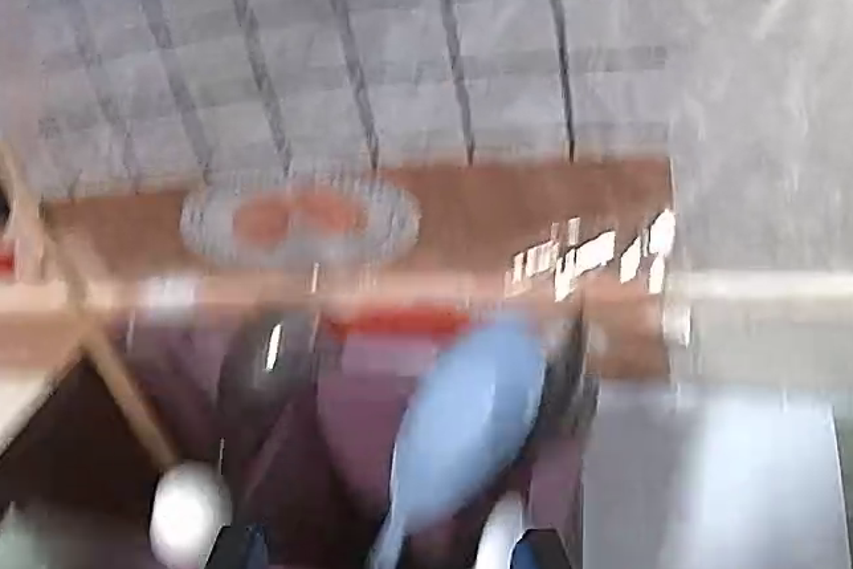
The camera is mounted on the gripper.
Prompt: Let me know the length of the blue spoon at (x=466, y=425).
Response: I'd guess 7.4 centimeters.

